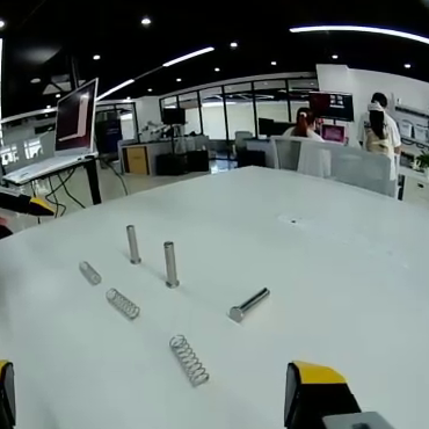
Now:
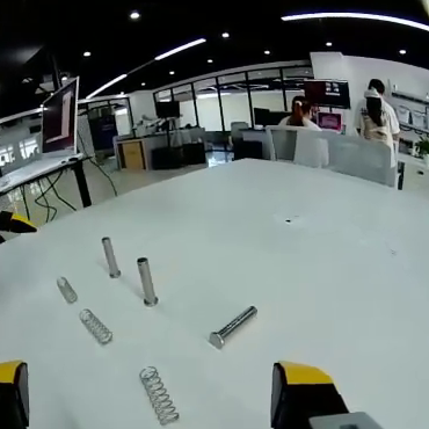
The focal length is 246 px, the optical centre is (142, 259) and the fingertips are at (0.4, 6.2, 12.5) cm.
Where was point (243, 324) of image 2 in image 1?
[258, 304]
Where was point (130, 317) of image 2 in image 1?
[154, 296]
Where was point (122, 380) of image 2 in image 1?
[150, 351]
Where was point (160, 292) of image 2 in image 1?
[180, 277]
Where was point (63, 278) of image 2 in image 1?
[85, 263]
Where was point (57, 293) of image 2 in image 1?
[80, 276]
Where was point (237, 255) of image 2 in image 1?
[248, 248]
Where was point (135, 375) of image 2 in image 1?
[164, 344]
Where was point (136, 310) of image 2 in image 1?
[159, 290]
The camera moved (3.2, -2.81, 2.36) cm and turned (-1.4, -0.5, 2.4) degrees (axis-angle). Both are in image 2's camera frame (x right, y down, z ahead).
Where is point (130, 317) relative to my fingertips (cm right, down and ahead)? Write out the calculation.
In image 1: (154, 296)
Lens distortion: small
Corrected for the turn = (154, 296) rotated by (1.4, 0.5, -2.4) degrees = (158, 289)
Parallax in x = 158 - 130 = 28 px
Pixels from centre = 158 - 142 = 16 px
Depth = (focal length * move right - pixels from centre * move ahead) / parallax = (246 * 3.2 - 16 * 2.36) / 28 = (787.2 - 37.76) / 28 = 749.44 / 28 = 26.8 cm
Right of the camera = (x - centre x) * depth / focal length = (130 - 142) * 26.8 / 246 = -1.3 cm
Down from the camera = (y - centre y) * depth / focal length = (317 - 259) * 26.8 / 246 = 6.3 cm
From the fingertips = (right, down, depth) - fingertips = (-1.3, 6.3, 26.8) - (0.4, 6.2, 12.5) = (-1.7, 0.1, 14.3) cm
Between the fingers? no
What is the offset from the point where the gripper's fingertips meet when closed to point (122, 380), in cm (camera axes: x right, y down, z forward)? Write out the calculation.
In image 1: (150, 351)
Lens distortion: too large to triangulate
Estimated depth ≈ 19.8 cm
Right of the camera ≈ -1.8 cm
Down from the camera ≈ 10.7 cm
From the fingertips = (right, down, depth) - fingertips = (-1.8, 10.7, 19.8) - (0.4, 6.2, 12.5) = (-2.2, 4.5, 7.3) cm
Between the fingers? no
